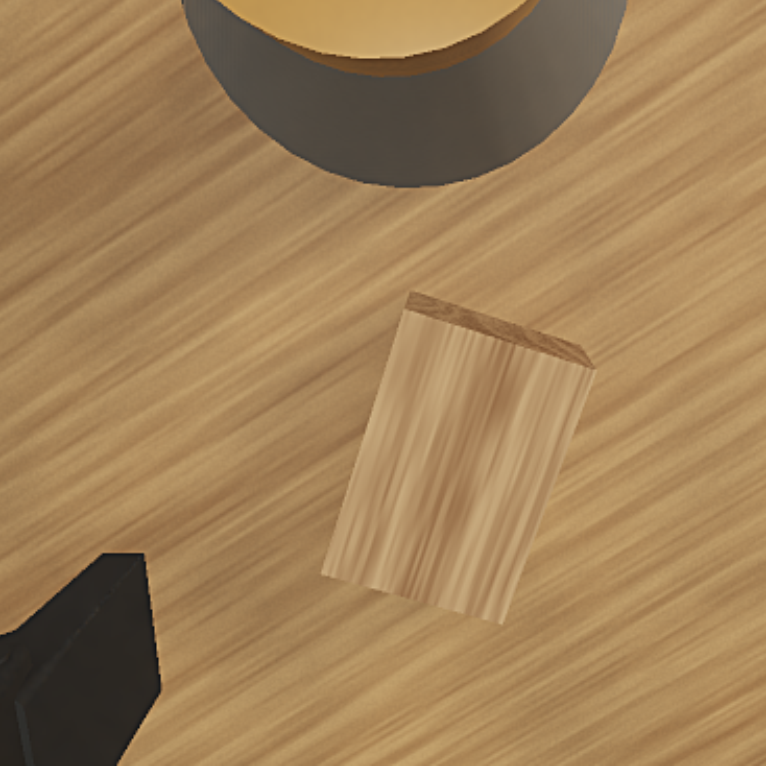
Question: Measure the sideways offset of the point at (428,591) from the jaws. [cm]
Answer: 1.5 cm left.

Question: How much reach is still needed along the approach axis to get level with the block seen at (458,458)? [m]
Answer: 0.054 m.

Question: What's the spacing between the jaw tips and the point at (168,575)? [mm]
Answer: 115 mm.

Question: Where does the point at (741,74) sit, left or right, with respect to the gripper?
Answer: Right.

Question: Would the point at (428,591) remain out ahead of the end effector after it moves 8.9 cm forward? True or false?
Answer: False.

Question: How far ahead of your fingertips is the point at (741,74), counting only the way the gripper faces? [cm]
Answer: 8.3 cm.

